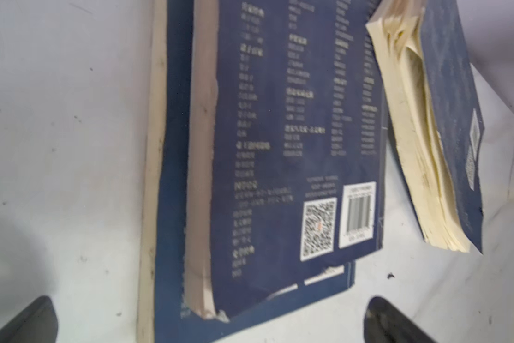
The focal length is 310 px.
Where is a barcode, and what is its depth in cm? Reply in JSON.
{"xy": [358, 195], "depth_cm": 16.4}
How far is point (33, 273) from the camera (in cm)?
10.1
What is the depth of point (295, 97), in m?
0.130
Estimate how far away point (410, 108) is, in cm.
17.7
